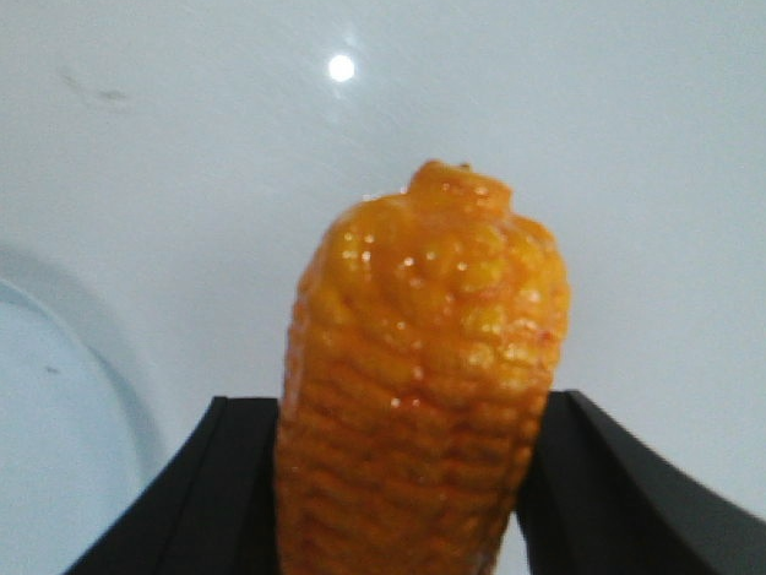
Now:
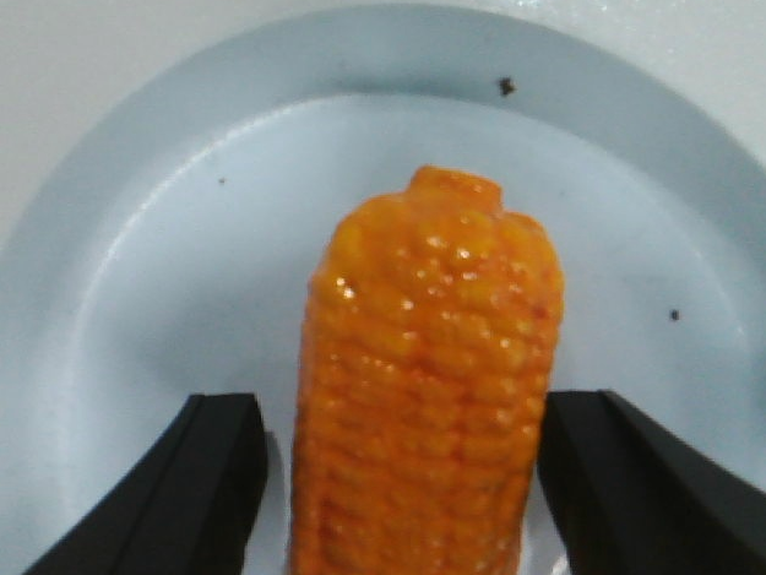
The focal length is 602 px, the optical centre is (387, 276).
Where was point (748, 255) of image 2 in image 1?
[72, 329]
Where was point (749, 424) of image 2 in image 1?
[100, 415]
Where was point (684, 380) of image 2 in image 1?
[63, 405]
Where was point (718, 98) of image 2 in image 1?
[37, 257]
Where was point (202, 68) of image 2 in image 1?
out of view
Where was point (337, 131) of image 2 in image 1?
out of view
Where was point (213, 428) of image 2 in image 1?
on the gripper
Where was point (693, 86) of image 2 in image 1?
[24, 255]
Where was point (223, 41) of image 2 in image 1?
out of view
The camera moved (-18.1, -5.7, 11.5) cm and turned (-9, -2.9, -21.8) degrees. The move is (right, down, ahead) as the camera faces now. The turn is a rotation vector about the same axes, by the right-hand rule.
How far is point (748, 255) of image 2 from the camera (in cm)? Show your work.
Same point in image 1: (72, 329)
Lens distortion: small
Without the rotation = (72, 329) rotated by (9, 2.9, 21.8) degrees = (126, 122)
Disparity in x = 126 - 748 = -622 px
Pixels from centre = 126 - 387 = -261 px
Depth = (focal length × move right - pixels from centre × move ahead) / disparity = (602 × (-18.1) - (-261) × 11.5) / (-622) = (-10896.2 - (-3001.5)) / (-622) = -7894.7 / (-622) = 12.7 cm
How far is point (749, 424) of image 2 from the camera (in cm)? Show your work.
Same point in image 1: (100, 415)
Lens distortion: small
Without the rotation = (100, 415) rotated by (9, 2.9, 21.8) degrees = (126, 212)
Disparity in x = 126 - 749 = -623 px
Pixels from centre = 126 - 387 = -261 px
Depth = (focal length × move right - pixels from centre × move ahead) / disparity = (602 × (-18.1) - (-261) × 11.5) / (-623) = (-10896.2 - (-3001.5)) / (-623) = -7894.7 / (-623) = 12.7 cm
